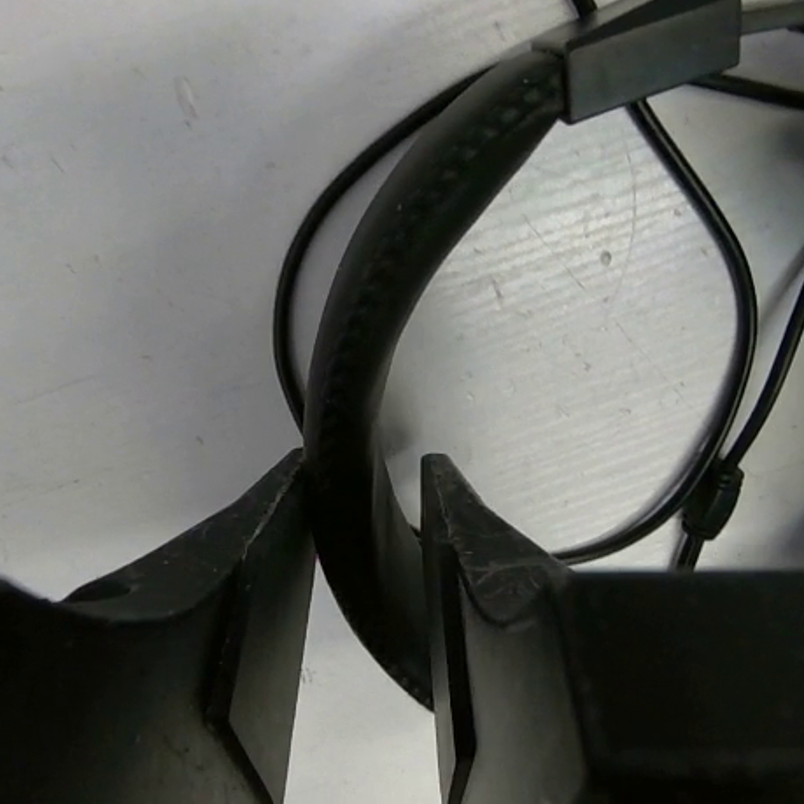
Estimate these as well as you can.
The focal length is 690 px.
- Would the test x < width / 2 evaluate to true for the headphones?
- no
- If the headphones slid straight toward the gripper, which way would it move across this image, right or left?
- left
